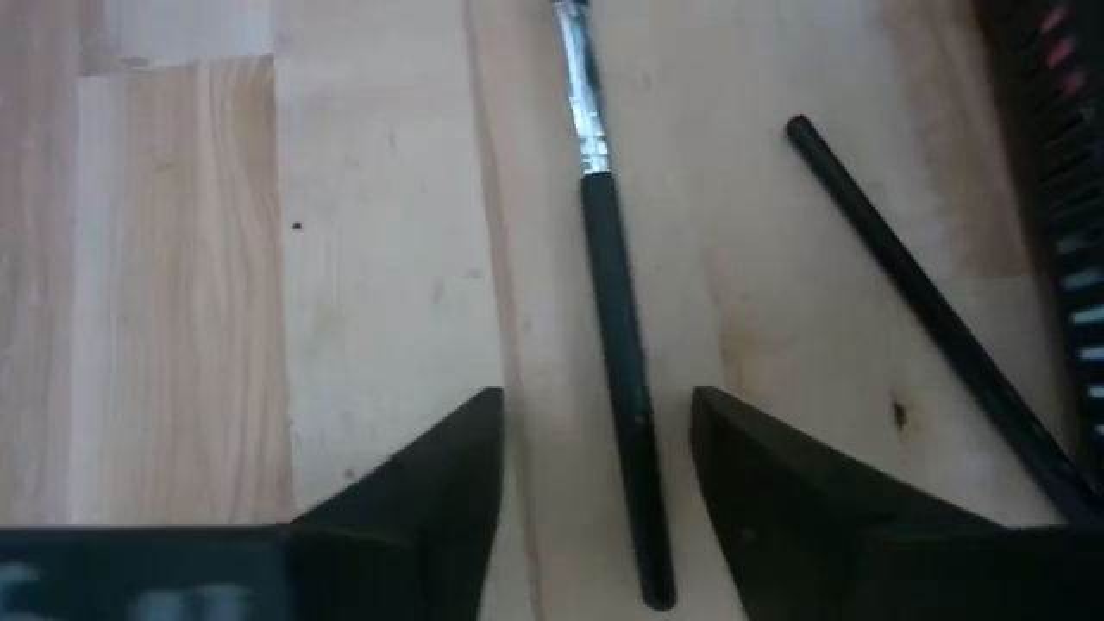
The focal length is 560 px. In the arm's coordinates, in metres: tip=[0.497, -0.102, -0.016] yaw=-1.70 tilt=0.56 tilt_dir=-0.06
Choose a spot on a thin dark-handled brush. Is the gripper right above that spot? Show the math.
Thin dark-handled brush: at (614, 345)
Spot straight below the gripper: (607, 413)
Gap right in the image ≈ 0.001 m
Gap up in the image ≈ 0.011 m
Image right, in the arm's axes = (cos(yaw), sin(yaw)) = (cos(-1.70), sin(-1.70)) = (-0.129, -0.992)
Image up, in the arm's axes = (-sin(yaw), cos(yaw)) = (0.992, -0.129)
Move = gap right * image right + gap up * image up = 0.001 * (-0.129, -0.992) + 0.011 * (0.992, -0.129) = (0.011, -0.002) m
Target = tip + move = (0.497, -0.102) + (0.011, -0.002) = (0.508, -0.104) m
Distance to move = sqrt(0.011^2 + (-0.002)^2) = 0.011 m
Lined up (within 0.02 m)? 0.011 < 0.02, so yes
